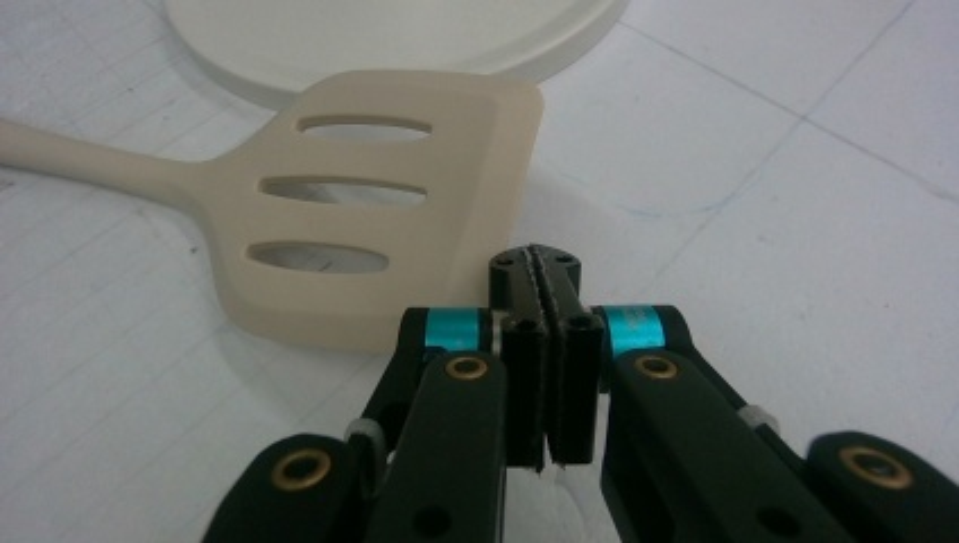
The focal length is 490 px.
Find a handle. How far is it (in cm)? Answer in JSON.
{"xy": [41, 152], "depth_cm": 17.0}
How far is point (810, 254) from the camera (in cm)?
14.3
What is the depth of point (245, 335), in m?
0.140
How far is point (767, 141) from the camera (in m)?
0.164
